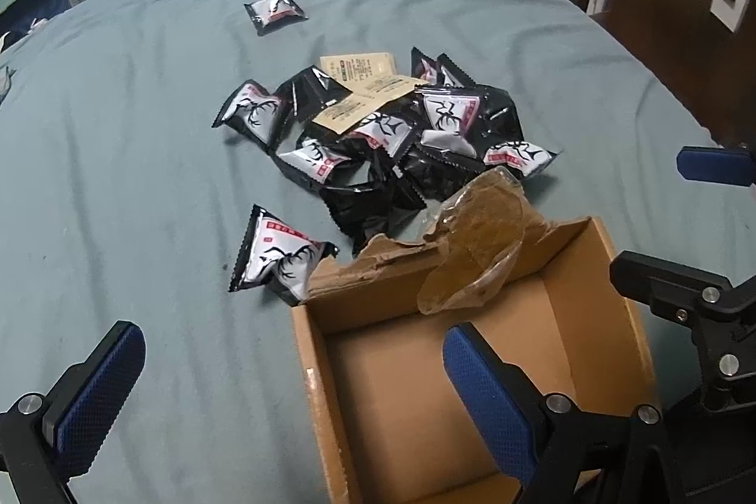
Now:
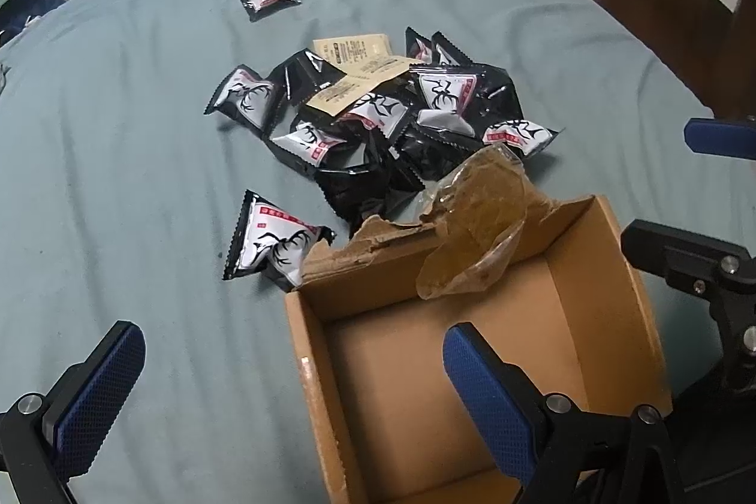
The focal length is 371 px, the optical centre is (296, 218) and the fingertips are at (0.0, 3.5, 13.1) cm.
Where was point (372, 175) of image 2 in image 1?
[376, 193]
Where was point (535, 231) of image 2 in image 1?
[531, 250]
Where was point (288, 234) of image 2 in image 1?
[293, 248]
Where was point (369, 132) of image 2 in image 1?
[373, 151]
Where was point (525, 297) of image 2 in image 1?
[521, 313]
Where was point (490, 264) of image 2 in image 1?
[488, 282]
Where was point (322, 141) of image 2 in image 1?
[328, 158]
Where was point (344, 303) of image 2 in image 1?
[347, 317]
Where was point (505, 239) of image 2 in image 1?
[503, 258]
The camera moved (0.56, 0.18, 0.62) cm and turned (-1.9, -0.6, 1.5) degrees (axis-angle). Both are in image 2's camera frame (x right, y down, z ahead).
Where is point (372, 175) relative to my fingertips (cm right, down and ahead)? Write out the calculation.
Same point in image 1: (376, 193)
Lens distortion: small
Without the rotation = (376, 193) rotated by (1.9, 0.6, -1.5) degrees = (379, 178)
Disparity in x = 379 − 372 = 7 px, too small to triangulate
Estimated depth ≈ 23.5 cm
Right of the camera = (x − centre x) × depth ÷ focal length = (372 − 296) × 23.5 ÷ 371 = 4.8 cm
Down from the camera = (y − centre y) × depth ÷ focal length = (175 − 218) × 23.5 ÷ 371 = -2.7 cm
Offset = (right, down, depth) − fingertips = (4.8, -2.7, 23.5) − (0.0, 3.5, 13.1) = (4.8, -6.2, 10.4) cm
Between the fingers? no
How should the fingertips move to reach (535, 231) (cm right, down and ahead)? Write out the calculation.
Same point in image 1: (531, 250)
Lens distortion: too large to triangulate
Estimated depth ≈ 17.4 cm
Right of the camera ≈ 13.2 cm
Down from the camera ≈ 0.7 cm
Offset = (right, down, depth) − fingertips = (13.2, 0.7, 17.4) − (0.0, 3.5, 13.1) = (13.2, -2.8, 4.3) cm
Between the fingers? no
